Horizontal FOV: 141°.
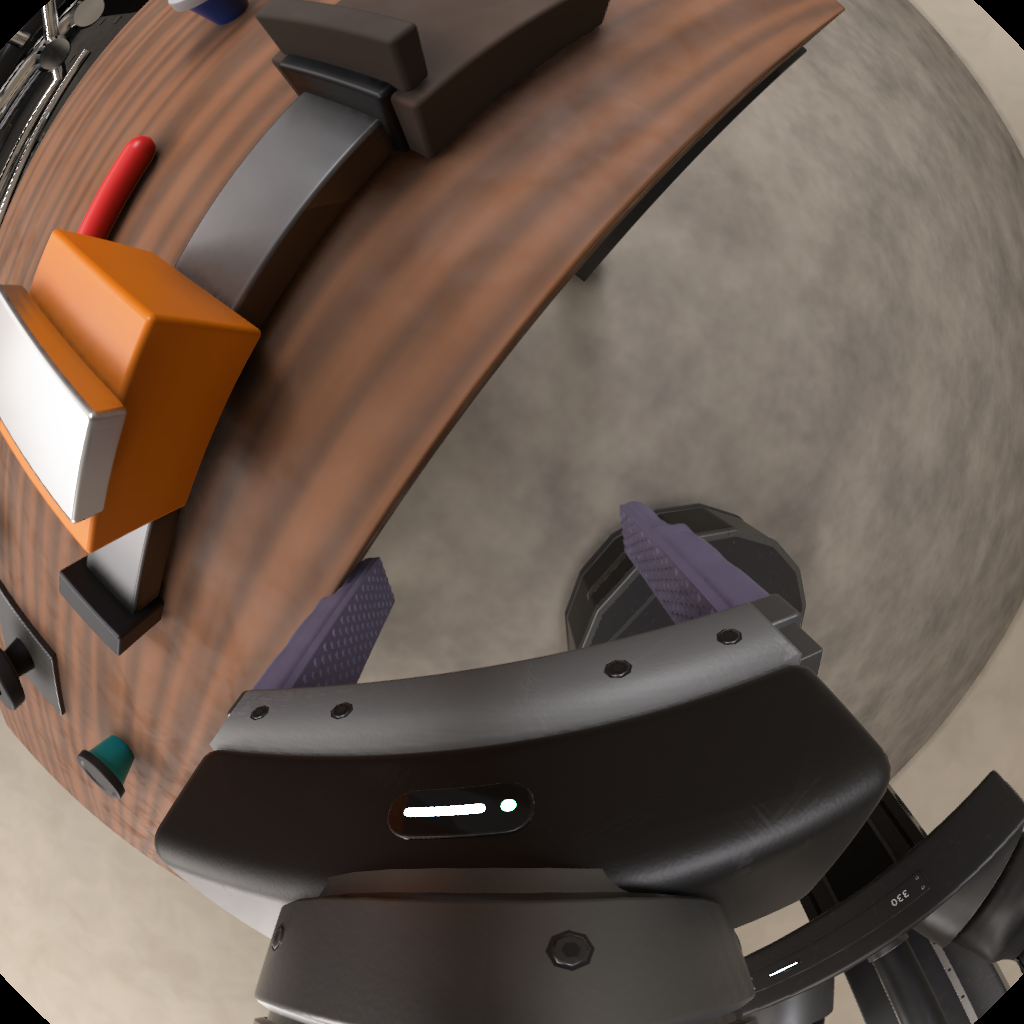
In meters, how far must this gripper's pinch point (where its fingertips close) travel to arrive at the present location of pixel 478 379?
0.08

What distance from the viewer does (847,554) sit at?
1.06 meters

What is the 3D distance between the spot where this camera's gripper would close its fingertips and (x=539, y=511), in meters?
0.80

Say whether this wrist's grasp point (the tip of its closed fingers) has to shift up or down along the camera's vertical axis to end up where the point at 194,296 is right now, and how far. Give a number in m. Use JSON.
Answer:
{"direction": "up", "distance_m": 0.082}

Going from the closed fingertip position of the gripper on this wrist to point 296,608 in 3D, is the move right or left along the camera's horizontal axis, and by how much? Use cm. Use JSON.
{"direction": "left", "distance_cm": 8.7}

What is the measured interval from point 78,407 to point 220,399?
5.6 centimetres

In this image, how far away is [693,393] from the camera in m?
0.91

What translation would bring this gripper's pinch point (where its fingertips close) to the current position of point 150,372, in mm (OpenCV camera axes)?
(-79, -52, -118)

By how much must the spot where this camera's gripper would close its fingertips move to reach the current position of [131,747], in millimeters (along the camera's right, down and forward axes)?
(-306, 172, 12)

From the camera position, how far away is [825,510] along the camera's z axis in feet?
3.32

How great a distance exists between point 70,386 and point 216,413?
58 mm

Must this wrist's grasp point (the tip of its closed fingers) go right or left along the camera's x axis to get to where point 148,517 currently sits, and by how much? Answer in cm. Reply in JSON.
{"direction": "left", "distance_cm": 11.1}

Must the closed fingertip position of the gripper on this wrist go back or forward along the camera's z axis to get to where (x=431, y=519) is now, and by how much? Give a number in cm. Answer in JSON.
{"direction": "forward", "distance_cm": 79.9}

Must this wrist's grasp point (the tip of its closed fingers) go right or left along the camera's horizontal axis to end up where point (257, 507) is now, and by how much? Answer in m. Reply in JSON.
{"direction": "left", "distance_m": 0.096}

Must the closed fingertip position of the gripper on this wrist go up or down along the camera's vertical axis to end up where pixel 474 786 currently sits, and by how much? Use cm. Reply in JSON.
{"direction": "down", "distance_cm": 1.6}

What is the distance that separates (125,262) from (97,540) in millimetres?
79

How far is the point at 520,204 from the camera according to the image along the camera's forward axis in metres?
0.11

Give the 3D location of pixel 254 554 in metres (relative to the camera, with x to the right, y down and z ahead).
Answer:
(-0.107, 0.018, 0.149)

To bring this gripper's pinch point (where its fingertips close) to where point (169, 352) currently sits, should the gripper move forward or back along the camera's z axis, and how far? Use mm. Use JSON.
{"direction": "back", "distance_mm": 116}

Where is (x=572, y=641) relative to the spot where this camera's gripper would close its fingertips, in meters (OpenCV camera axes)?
(0.142, 0.276, 0.725)
